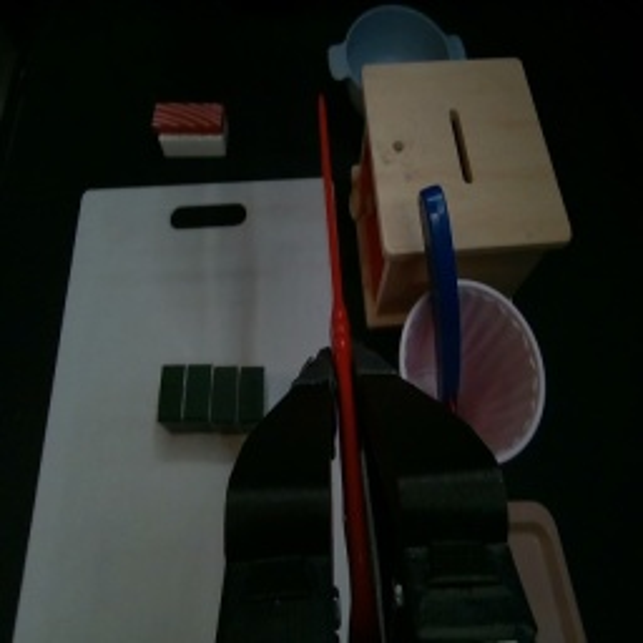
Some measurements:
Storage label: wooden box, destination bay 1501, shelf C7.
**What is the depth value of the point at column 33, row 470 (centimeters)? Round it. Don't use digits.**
Thirty-two centimetres

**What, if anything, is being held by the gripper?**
A long, thin red object

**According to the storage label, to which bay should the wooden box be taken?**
Bay 1501

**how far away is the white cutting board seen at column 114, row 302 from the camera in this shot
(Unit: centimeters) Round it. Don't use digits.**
Thirty-eight centimetres

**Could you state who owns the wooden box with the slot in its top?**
The owner of the wooden box cannot be determined from the photograph.

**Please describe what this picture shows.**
A black gripper holds a thin red object above a dark surface with a white cutting board, green blocks, a red and white block, a wooden box, a pale cup containing a blue-handled item, and a bluish bowl.

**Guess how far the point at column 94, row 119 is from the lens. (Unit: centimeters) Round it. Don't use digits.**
Forty-five centimetres

